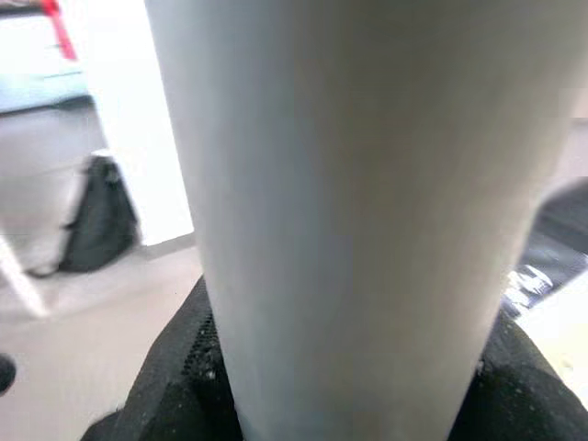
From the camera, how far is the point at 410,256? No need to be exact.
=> I'd say 0.05 meters.
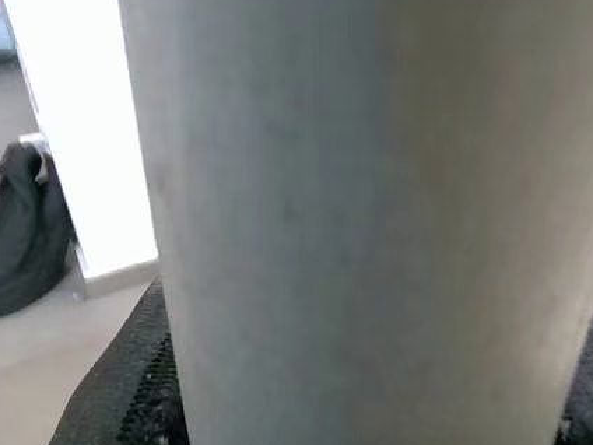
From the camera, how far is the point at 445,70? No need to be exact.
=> I'd say 0.04 meters.
